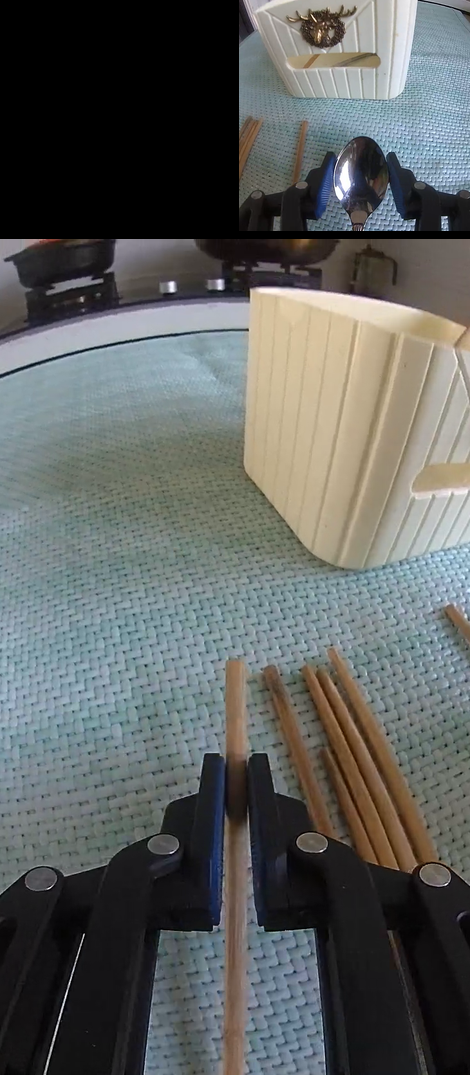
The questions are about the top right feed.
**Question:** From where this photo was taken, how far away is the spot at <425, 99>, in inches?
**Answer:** 7 inches

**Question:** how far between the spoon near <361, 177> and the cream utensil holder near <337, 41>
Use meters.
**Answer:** 0.11 meters

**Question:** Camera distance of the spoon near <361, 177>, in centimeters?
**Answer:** 10 centimeters

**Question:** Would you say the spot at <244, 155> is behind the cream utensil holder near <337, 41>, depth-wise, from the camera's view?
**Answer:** Yes

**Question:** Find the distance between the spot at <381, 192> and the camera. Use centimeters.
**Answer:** 10 centimeters

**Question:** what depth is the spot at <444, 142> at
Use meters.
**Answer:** 0.15 meters

